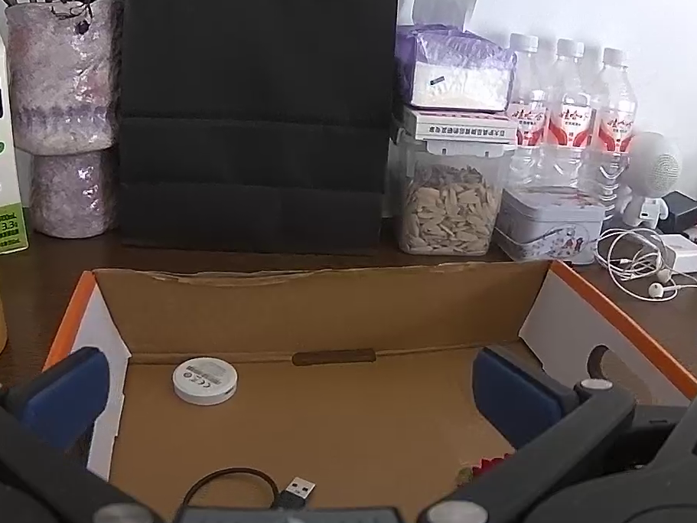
Query: Approaching the seed jar to sweep it over to the white round disc: come at it from the left or right, in camera terms?
Result: right
Query: After a horizontal flip of this frame, like a selfie preview, where would the white round disc appear: right or left?
Result: right
